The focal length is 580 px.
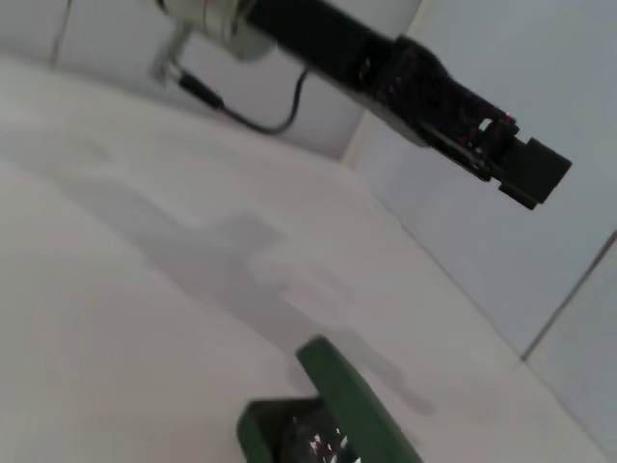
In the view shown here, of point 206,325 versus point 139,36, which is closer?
point 206,325

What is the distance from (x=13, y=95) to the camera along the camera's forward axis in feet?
1.489

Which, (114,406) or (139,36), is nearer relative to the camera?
(114,406)

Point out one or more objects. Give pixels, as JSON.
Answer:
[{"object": "glasses", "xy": [318, 445]}, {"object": "case", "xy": [352, 399]}]

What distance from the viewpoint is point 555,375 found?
457 millimetres

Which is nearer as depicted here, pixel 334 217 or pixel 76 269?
pixel 76 269

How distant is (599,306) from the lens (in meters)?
0.439

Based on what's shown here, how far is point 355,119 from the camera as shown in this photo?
68.9cm

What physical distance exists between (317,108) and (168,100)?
167 millimetres

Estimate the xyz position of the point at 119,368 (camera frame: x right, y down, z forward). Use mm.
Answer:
(-86, 59, 257)

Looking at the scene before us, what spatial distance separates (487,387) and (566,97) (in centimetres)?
25.1

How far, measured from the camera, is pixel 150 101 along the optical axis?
57.2 centimetres

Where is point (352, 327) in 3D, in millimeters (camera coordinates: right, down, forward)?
(24, 61, 379)

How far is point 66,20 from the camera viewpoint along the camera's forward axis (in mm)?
511

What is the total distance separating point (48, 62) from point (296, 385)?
0.390 metres

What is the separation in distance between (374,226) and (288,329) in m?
0.240

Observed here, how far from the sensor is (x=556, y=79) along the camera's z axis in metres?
0.500

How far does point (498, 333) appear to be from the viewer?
500mm
